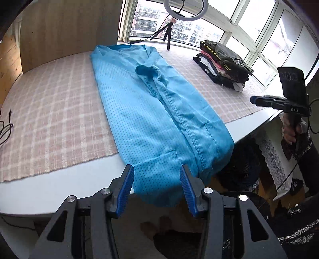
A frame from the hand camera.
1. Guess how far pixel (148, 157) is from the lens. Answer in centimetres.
21.4 centimetres.
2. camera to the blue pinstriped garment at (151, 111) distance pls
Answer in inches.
10.5 inches.
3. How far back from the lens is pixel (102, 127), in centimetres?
24.7 centimetres.
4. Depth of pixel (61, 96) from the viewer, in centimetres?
25.6 centimetres.
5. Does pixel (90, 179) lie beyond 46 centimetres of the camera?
No.
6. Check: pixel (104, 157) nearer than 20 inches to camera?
Yes.
